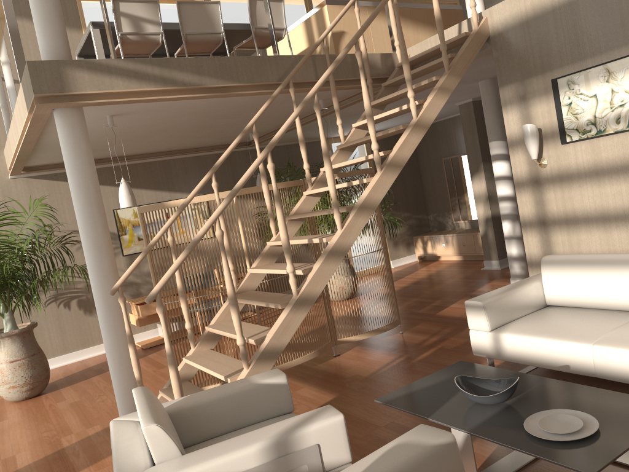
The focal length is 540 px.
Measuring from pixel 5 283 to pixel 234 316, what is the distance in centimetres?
354

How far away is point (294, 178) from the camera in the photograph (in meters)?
7.50

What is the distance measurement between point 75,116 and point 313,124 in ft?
12.0

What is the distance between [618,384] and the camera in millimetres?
3317

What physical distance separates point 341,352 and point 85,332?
3.69 meters

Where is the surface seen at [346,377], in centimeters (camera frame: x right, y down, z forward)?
(26, 113, 436)

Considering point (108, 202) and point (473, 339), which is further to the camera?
point (108, 202)

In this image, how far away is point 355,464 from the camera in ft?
5.81

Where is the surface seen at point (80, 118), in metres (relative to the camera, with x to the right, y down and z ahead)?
(-1.67, -0.84, 3.90)

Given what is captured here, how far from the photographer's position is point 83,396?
524 cm

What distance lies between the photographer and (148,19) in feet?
16.3

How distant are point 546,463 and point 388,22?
4.22 m

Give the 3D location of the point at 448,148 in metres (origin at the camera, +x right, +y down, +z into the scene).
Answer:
(2.32, -1.52, 9.45)

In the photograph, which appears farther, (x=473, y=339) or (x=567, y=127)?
(x=567, y=127)

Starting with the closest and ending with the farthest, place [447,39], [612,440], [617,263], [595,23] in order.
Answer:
[612,440] → [617,263] → [595,23] → [447,39]

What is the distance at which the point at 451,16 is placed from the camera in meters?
7.20

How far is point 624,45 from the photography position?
3.60 m

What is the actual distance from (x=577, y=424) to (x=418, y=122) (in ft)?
7.75

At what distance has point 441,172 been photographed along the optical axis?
381 inches

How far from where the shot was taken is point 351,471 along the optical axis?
173 centimetres

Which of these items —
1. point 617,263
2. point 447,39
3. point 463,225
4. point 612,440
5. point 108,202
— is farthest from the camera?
point 463,225

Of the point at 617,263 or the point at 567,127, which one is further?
the point at 567,127

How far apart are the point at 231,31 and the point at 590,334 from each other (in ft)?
15.3
